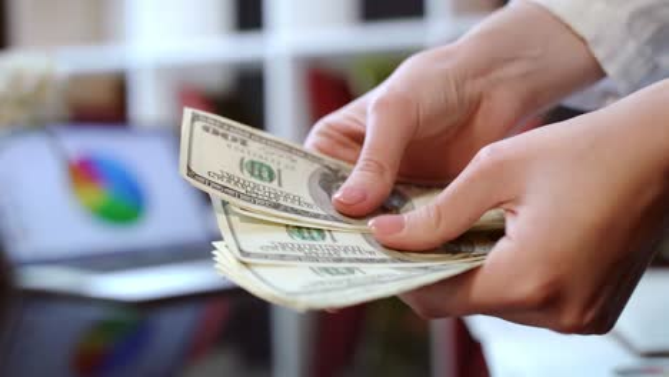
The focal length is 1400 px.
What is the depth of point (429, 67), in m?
0.675
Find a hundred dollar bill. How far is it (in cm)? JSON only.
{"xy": [275, 174], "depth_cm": 65.0}
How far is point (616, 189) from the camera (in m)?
0.542
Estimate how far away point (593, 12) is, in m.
0.700
